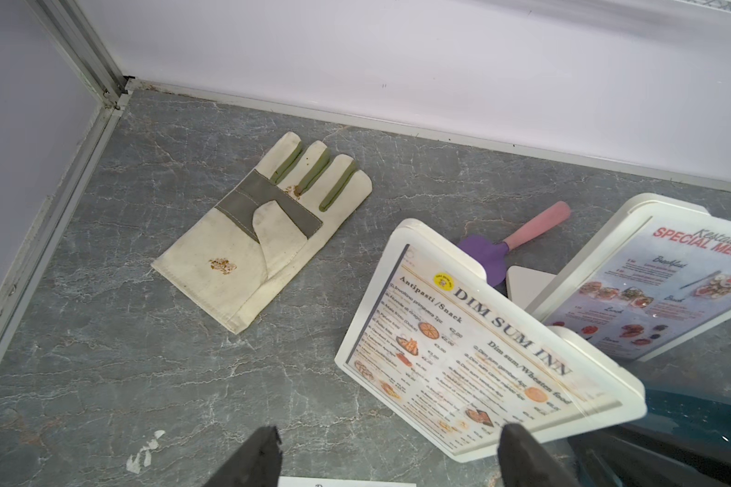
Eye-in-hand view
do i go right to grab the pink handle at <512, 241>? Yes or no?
yes
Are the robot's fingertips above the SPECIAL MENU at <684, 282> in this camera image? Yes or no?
no
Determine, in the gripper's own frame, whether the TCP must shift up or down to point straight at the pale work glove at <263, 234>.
down
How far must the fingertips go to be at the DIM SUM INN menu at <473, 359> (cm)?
13.1 centimeters
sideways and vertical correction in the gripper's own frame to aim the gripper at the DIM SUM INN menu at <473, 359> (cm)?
6.1 centimeters right; 6.0 centimeters down
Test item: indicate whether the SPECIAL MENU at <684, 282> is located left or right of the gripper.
right
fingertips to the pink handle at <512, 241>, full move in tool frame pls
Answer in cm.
18.0 centimeters right; 7.6 centimeters down; 33.7 centimeters forward
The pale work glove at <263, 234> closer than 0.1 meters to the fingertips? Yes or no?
no
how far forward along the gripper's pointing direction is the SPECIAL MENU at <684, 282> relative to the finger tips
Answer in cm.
17.2 centimeters
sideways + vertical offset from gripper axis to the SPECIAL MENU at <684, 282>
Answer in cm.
26.0 centimeters right; 4.4 centimeters down
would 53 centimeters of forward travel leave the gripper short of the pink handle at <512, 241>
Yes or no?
no
